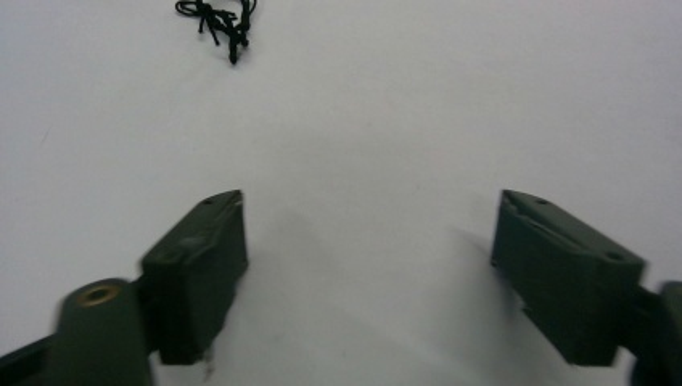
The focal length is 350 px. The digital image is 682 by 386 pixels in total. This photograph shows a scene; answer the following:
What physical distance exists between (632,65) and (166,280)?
0.211 m

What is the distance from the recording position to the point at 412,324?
0.099 meters

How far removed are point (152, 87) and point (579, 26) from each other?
214 millimetres

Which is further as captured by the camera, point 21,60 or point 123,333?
point 21,60

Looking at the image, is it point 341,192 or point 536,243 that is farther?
point 341,192

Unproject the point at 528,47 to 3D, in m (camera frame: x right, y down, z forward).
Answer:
(0.093, -0.072, 0.172)

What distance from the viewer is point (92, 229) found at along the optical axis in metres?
0.113

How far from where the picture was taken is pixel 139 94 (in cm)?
15.0

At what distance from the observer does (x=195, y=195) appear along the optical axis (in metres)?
0.121

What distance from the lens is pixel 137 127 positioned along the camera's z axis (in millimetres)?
139

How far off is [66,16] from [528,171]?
23.9cm

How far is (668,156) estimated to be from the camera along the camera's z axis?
0.434ft

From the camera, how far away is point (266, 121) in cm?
14.2

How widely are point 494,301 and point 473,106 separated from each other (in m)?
0.083

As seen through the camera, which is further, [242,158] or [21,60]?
[21,60]

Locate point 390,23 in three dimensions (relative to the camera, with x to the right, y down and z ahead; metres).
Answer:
(0.026, -0.089, 0.184)

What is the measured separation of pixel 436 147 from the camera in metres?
0.135

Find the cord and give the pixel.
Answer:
[219,21]
